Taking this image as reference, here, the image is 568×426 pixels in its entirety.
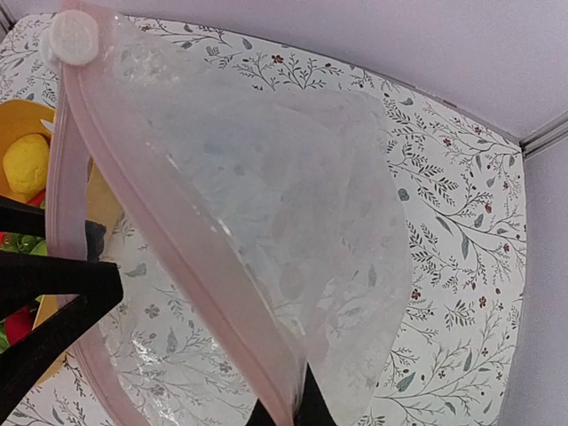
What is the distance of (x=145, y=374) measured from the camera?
289mm

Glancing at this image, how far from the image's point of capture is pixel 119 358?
287 mm

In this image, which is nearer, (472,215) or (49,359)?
(49,359)

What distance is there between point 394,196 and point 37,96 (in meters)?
0.58

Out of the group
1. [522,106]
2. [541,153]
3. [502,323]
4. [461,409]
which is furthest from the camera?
[541,153]

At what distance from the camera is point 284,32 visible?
42.7 cm

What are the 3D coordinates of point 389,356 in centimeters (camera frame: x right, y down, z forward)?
(13.0, 18.2, 33.5)

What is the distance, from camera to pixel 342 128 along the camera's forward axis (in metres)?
0.40

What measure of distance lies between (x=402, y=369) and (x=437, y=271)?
14.1 cm

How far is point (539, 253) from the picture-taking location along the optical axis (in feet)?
1.34

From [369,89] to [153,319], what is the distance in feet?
1.44

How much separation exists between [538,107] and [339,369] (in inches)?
21.64

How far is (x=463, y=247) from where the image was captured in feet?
1.28

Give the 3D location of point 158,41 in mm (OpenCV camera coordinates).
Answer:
(-201, -269, 399)

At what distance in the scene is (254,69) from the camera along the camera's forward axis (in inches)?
16.24

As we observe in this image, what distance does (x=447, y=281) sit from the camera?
1.223ft

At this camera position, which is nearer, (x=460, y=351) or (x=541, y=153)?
(x=460, y=351)

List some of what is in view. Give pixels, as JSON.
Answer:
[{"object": "zipper", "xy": [178, 240]}, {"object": "clear zip-top bag", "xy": [267, 223]}]
